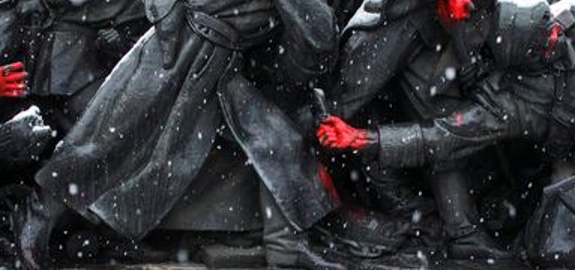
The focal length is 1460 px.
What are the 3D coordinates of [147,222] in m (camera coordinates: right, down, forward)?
(-0.81, 0.51, 8.49)

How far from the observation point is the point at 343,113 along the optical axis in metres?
8.68

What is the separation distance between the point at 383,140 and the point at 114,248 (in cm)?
176

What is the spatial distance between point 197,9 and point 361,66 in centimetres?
102

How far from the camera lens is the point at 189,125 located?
8.53 metres

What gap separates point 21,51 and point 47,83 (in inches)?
14.1

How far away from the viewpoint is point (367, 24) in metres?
8.68

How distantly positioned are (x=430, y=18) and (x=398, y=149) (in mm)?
832

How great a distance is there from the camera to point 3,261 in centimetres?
860

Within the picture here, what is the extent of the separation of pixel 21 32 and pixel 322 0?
206 centimetres

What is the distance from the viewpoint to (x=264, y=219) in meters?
8.56

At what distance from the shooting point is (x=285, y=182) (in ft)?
27.6

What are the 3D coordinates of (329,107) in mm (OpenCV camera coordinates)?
(249, -165, 8663)

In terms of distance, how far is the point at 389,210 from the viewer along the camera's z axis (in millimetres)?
8896

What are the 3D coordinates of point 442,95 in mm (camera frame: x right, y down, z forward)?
(918, -236, 8668)

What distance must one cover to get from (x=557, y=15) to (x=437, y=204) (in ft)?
4.45

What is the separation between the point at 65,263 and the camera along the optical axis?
8706 millimetres

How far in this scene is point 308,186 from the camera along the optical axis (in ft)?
27.7
